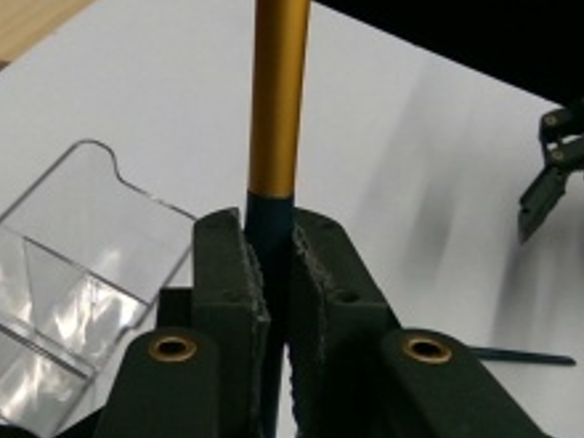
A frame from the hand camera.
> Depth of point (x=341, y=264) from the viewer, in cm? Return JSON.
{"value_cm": 9.0}
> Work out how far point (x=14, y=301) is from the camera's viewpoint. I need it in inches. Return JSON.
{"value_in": 8.8}
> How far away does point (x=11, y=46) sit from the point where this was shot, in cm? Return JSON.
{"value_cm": 42.4}
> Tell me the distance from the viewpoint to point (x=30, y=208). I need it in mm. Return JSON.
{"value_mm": 205}
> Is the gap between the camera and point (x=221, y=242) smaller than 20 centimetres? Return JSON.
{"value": true}
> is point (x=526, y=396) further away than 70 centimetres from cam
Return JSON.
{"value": false}
